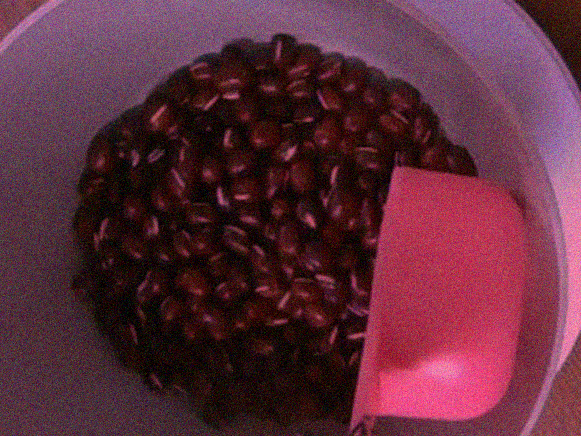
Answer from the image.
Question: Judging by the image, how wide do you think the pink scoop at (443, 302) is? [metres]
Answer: 0.027 metres

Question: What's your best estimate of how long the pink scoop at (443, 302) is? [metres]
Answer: 0.044 metres

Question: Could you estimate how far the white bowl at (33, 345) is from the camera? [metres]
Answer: 0.149 metres

